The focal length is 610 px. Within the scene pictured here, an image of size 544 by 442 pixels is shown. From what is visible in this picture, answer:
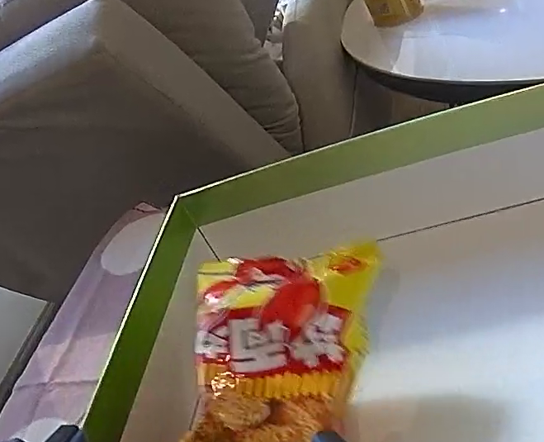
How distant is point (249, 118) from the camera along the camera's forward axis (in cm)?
68.2

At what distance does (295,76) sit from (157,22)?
261 mm

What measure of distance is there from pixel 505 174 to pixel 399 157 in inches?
2.26

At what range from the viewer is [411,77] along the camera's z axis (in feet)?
2.392

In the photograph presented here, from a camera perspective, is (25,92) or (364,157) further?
(25,92)

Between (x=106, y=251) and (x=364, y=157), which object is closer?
(x=364, y=157)

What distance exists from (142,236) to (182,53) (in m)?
0.200

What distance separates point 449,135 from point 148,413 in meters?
0.200

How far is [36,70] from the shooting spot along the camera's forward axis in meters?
0.493

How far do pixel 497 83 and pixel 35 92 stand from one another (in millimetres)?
472

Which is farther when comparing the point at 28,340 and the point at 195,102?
the point at 28,340

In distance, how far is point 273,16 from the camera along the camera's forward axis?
32.01 inches

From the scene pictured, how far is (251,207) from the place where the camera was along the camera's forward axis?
347mm

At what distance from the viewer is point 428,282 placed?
1.006 ft

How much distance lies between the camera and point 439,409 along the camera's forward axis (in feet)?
0.798

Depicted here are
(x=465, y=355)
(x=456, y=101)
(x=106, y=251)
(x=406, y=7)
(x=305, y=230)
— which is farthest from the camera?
(x=406, y=7)

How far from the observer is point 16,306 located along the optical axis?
4.318ft

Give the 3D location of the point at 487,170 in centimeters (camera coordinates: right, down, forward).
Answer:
(11.3, -2.8, 30.8)

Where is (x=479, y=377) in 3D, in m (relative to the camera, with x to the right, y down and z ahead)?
(0.090, 0.064, 0.247)

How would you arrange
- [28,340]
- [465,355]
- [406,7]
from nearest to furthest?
[465,355]
[406,7]
[28,340]

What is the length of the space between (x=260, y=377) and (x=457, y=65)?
0.573 m

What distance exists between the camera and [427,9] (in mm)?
881

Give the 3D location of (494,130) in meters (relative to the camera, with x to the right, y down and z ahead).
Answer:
(0.113, -0.047, 0.295)
